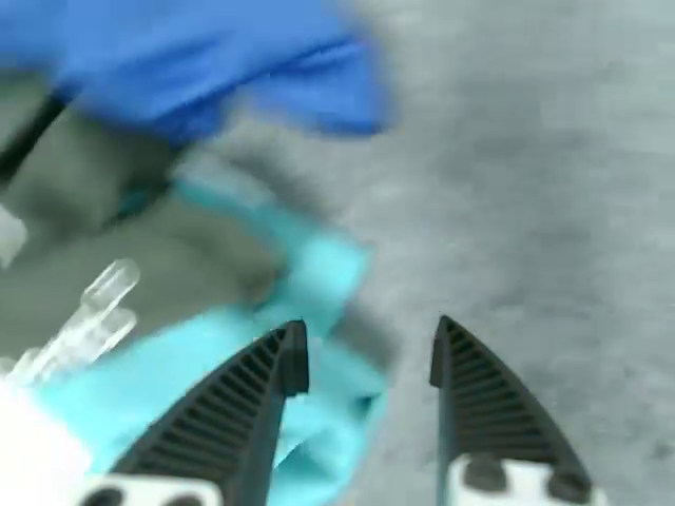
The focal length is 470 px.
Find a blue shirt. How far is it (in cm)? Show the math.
Pixel: (212, 63)
Endpoints: (49, 71), (378, 71)
Span in the image = 378 − 49 = 329 px
Real span ≈ 14.9 cm
Distance from the camera = focal length × real span / span in the image = 470 × 14.9 / 329 = 21.3 cm
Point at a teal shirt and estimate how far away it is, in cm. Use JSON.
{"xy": [317, 274], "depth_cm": 24.8}
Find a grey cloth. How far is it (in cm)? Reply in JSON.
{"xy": [107, 211], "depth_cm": 19.0}
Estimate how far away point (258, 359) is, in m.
0.112
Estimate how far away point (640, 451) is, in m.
0.262
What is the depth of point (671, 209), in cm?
25.1
